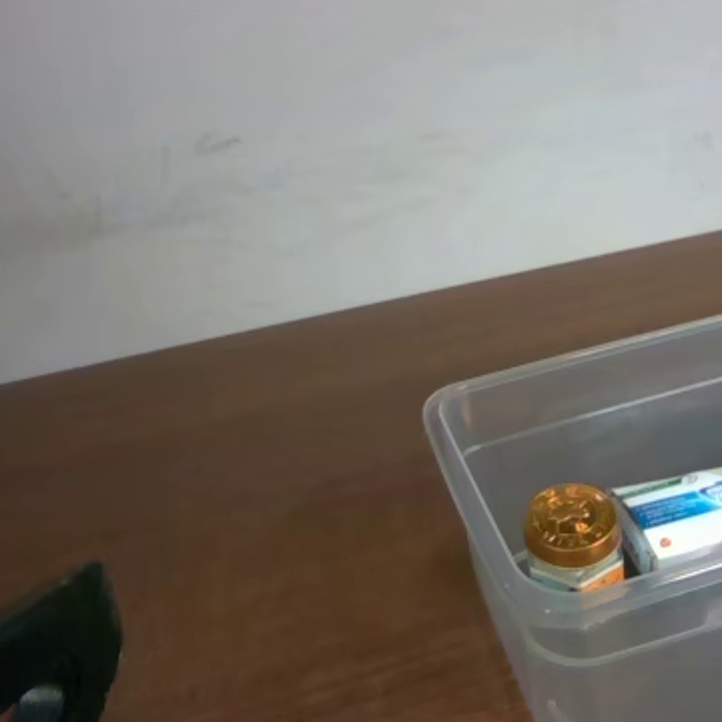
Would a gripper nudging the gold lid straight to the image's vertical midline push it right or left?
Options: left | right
left
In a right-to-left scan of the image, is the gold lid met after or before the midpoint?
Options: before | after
before
